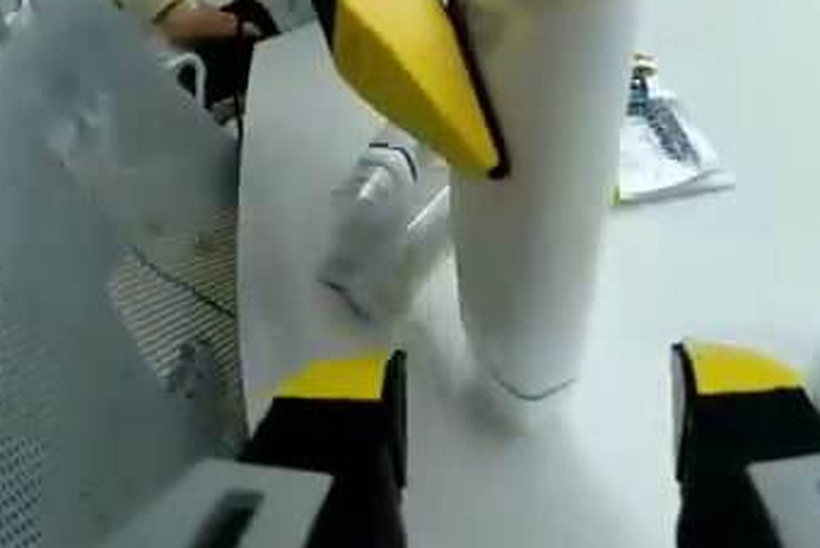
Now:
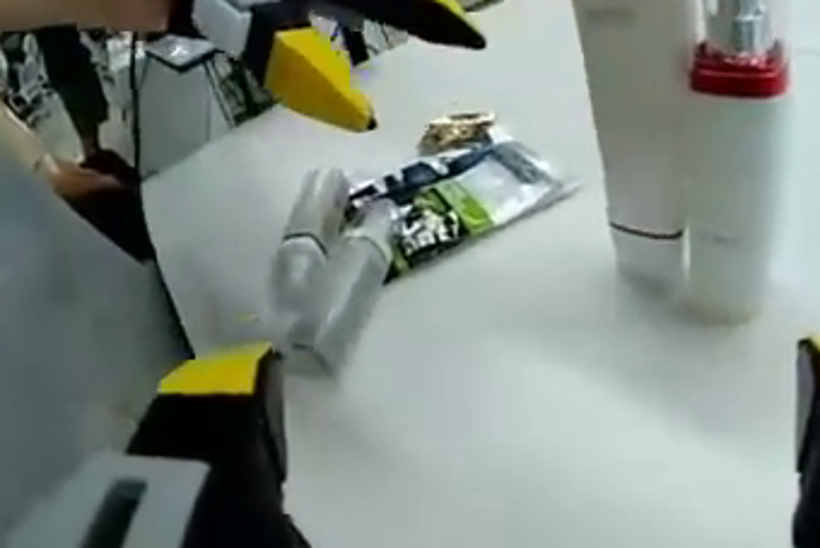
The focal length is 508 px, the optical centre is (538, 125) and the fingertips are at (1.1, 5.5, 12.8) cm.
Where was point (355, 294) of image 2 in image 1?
[421, 240]
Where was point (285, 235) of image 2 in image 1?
[373, 142]
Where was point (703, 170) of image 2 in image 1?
out of view
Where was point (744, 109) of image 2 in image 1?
out of view
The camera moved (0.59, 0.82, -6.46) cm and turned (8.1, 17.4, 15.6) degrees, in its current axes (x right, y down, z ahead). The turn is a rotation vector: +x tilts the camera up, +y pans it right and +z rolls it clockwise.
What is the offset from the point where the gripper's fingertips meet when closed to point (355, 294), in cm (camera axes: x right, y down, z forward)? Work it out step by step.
Match in image 1: (421, 240)
Lens distortion: too large to triangulate
Depth by eye: about 24.8 cm
Right of the camera: about -9.8 cm
Down from the camera: about 9.1 cm
From the fingertips = (right, down, depth) - fingertips = (-9.8, 9.1, 24.8) - (1.1, 5.5, 12.8) = (-10.9, 3.6, 12.0) cm
Between the fingers? no
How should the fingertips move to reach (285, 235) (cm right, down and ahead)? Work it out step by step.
Match in image 1: (373, 142)
Lens distortion: too large to triangulate
Depth by eye: about 29.4 cm
Right of the camera: about -16.4 cm
Down from the camera: about 7.1 cm
From the fingertips = (right, down, depth) - fingertips = (-16.4, 7.1, 29.4) - (1.1, 5.5, 12.8) = (-17.5, 1.6, 16.6) cm
Between the fingers? no
